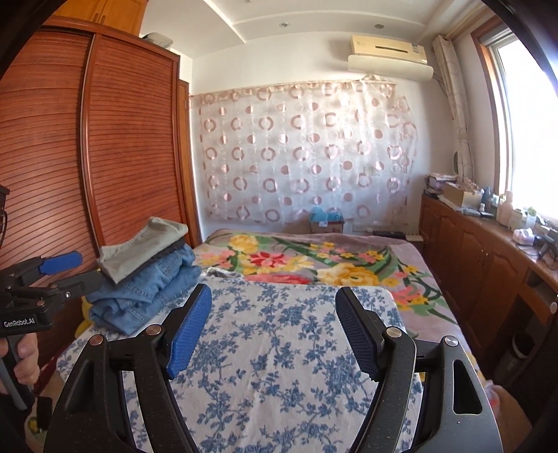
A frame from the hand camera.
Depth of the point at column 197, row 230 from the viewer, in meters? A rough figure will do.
2.38 m or so.

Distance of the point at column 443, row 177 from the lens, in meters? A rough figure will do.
Estimated at 1.45 m.

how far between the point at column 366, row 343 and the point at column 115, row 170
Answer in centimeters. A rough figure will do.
Straight line: 114 cm.

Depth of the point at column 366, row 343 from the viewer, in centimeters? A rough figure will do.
Roughly 7 cm from the viewpoint.

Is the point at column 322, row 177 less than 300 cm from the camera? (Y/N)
Y

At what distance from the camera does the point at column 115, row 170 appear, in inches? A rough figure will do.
32 in or so.

